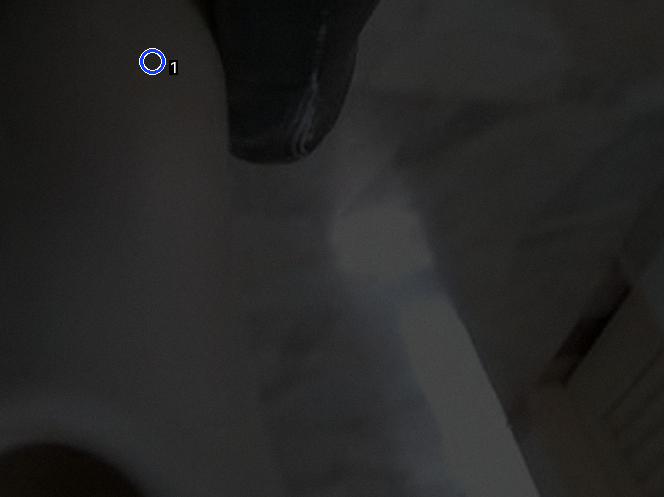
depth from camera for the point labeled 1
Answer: The point labeled 1 sits about 65 millimetres away.
